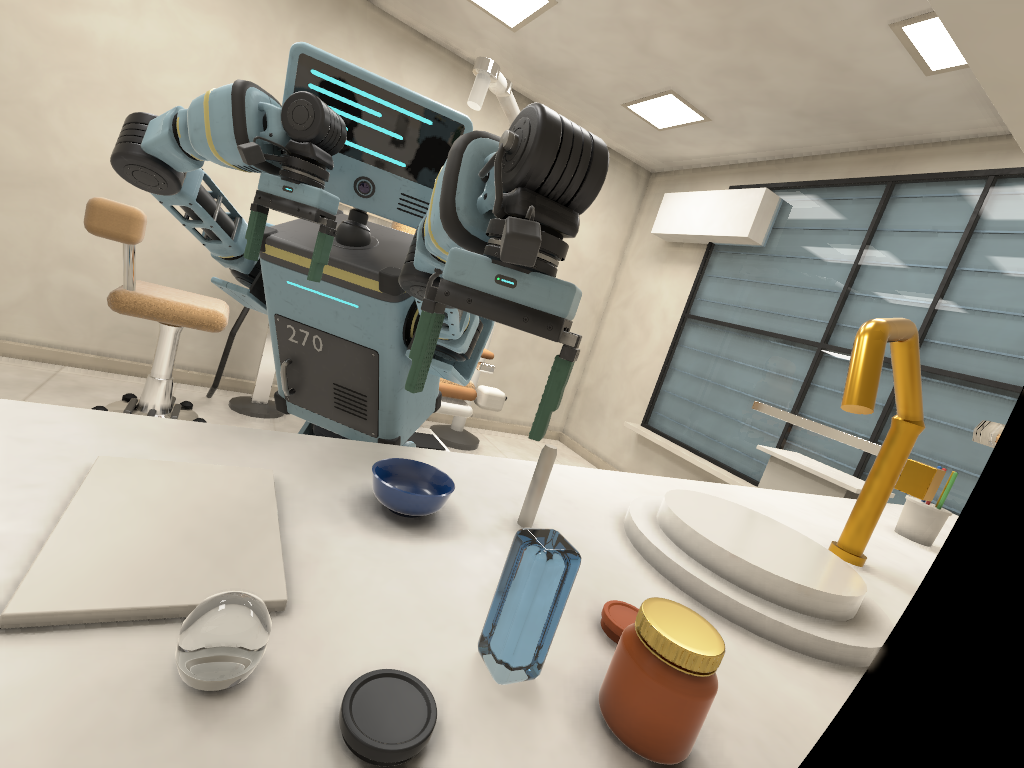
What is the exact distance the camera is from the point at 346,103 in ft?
2.669

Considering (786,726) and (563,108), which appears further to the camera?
(563,108)

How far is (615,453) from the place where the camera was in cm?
454.6

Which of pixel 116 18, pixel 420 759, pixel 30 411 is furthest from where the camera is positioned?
pixel 116 18

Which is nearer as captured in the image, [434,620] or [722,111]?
[434,620]

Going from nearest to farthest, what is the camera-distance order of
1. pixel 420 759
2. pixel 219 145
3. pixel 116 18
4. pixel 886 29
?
pixel 420 759
pixel 219 145
pixel 886 29
pixel 116 18

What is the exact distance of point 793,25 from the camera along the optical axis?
2.300 m

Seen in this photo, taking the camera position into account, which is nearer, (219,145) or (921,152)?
(219,145)

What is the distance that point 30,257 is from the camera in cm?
289.7

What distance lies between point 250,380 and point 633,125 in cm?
363.6

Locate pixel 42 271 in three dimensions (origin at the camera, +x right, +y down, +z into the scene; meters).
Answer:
(-2.871, -0.688, 2.940)

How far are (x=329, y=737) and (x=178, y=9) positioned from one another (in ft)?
13.225

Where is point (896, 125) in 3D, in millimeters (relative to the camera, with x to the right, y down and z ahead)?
(2246, -1510, 2809)

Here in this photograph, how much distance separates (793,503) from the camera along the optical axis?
4.799 ft

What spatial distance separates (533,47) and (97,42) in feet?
8.488

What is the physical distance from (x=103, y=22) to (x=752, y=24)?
11.688ft

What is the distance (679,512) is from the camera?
31.50 inches

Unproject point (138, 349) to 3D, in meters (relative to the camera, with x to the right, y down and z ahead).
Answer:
(-2.546, -0.235, 3.278)

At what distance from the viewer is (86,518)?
436 mm

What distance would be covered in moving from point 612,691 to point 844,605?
47.0 cm

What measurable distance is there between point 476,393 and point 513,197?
2582 millimetres

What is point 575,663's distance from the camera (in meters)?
0.471

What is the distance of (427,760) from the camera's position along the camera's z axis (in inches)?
13.00
